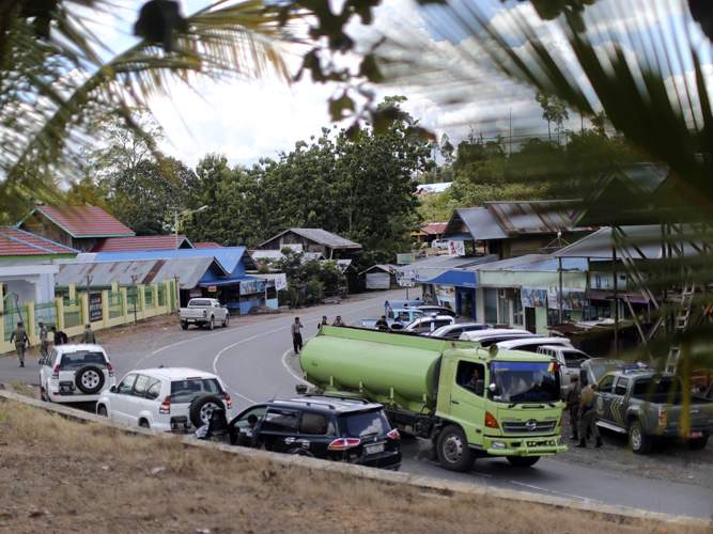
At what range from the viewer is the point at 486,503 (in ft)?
30.0

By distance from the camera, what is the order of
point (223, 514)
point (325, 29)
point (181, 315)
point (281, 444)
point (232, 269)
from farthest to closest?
point (232, 269) > point (181, 315) > point (281, 444) > point (223, 514) > point (325, 29)

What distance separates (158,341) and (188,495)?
26729 mm

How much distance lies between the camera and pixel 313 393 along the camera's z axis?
56.8ft

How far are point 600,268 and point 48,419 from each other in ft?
45.0

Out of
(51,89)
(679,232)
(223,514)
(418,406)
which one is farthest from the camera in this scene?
(418,406)

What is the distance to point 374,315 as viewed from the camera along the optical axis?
4378 cm

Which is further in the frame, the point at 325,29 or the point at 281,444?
the point at 281,444

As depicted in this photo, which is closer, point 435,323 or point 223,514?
point 223,514

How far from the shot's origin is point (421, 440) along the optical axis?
1606 centimetres

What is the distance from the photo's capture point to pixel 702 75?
3.91ft

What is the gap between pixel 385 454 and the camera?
12234 millimetres

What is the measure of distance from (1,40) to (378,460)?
9420mm

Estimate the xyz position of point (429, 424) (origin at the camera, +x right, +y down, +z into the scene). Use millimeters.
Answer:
(1295, 2808, 14140)

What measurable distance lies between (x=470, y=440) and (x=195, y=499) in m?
5.97

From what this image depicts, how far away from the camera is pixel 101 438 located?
1210cm

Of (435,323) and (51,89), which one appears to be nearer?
(51,89)

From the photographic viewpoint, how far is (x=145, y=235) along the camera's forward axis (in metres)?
64.0

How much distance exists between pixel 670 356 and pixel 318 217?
65.1 meters

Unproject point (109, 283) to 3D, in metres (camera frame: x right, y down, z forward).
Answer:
(-14.41, 0.97, 46.32)

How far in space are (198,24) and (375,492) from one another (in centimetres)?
705

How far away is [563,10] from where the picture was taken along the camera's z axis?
1.23m

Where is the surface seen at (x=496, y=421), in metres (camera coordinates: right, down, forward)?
(2.32, 2.56, 13.14)
